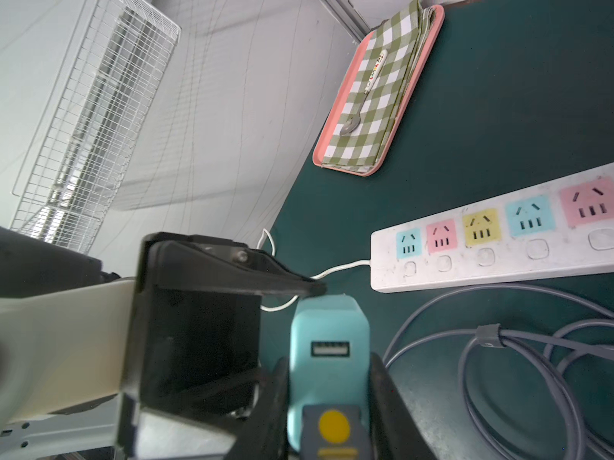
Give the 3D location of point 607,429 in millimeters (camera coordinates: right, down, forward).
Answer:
(222, 138, 177)

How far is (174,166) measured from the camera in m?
0.607

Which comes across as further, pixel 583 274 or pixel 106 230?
pixel 106 230

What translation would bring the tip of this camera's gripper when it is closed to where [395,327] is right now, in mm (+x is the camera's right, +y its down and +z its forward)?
(108, 69, 233)

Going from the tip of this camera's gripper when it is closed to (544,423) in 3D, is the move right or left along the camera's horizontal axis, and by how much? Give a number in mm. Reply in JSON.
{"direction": "right", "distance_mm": 189}

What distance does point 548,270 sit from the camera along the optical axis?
20.9 cm

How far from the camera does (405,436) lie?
0.060m

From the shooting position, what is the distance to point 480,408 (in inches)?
9.39

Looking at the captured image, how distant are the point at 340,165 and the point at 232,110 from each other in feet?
0.954

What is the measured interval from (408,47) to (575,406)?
0.531 metres

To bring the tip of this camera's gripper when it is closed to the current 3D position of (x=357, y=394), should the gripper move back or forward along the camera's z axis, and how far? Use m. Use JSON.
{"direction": "back", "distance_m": 0.019}

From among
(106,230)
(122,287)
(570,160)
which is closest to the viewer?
(122,287)

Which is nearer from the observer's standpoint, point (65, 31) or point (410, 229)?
point (410, 229)

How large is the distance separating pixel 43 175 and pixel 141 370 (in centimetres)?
56.1

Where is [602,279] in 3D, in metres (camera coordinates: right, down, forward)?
(0.250, 0.039, 0.200)

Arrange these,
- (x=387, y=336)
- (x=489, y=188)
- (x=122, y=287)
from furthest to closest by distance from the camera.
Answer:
(x=387, y=336) > (x=489, y=188) > (x=122, y=287)

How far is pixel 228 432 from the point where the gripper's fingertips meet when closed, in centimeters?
4.5

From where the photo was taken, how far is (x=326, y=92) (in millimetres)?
684

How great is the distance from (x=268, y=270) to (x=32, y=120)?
0.580m

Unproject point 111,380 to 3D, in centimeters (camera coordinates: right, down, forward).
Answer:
(-8.9, 6.4, 12.7)

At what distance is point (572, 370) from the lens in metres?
0.199

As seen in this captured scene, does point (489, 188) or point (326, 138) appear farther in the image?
point (326, 138)

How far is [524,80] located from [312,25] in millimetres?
489

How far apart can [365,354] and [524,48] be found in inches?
17.23

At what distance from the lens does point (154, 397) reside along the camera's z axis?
0.402ft

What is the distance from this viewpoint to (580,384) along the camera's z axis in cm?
19.3

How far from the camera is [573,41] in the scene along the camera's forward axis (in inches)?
10.63
